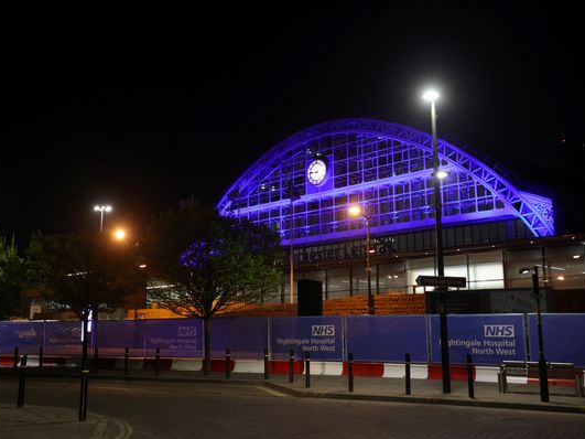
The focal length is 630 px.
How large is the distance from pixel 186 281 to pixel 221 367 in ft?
13.8

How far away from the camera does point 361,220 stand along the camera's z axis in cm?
6889

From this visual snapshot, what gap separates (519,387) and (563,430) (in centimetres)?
781

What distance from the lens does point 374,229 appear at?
6735 centimetres

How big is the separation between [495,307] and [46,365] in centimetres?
2372

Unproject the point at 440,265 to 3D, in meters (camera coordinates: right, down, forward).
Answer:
(4.55, 1.41, 19.41)

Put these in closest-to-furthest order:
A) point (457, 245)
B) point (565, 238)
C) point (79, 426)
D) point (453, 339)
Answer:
point (79, 426) < point (453, 339) < point (565, 238) < point (457, 245)

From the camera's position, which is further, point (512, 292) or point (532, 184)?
point (532, 184)

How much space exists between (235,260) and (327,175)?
45897 mm

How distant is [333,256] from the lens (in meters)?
70.1

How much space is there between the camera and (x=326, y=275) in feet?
212

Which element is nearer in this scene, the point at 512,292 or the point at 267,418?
the point at 267,418

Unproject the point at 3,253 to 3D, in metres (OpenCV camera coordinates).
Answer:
(-16.86, 1.96, 36.17)

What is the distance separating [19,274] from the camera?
36.4 meters

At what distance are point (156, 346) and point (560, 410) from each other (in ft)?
62.8

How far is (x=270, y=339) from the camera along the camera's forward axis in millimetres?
27032

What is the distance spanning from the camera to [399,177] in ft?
218

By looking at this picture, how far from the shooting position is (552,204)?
60.3 m

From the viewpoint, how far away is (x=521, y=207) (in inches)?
2279

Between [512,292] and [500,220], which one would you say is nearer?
[512,292]

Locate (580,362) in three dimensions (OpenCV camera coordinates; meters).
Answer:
(9.40, 4.67, 20.71)

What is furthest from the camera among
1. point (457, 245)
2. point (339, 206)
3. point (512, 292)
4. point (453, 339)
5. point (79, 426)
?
point (339, 206)

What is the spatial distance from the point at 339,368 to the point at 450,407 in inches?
377
